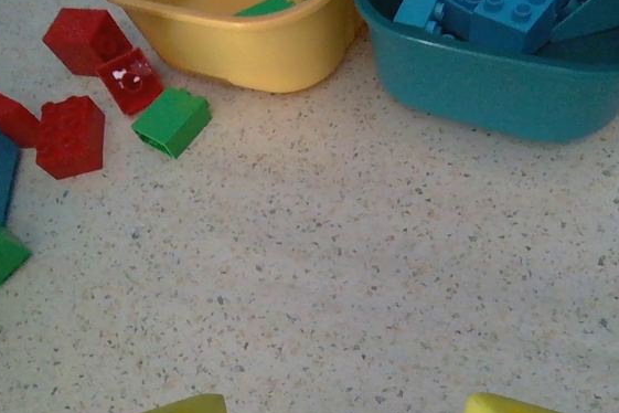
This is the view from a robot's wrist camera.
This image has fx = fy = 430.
### How wide do my fingers need to spread to hold the green lego located at (173, 120)?
A. 4.1 centimetres
B. 15.6 centimetres
C. 8.0 centimetres
A

### How long would a straight line from the blue brick located at (1, 154) to the teal bin located at (555, 95) be?
A. 90.5 centimetres
B. 32.7 centimetres
C. 45.9 centimetres
D. 64.5 centimetres
B

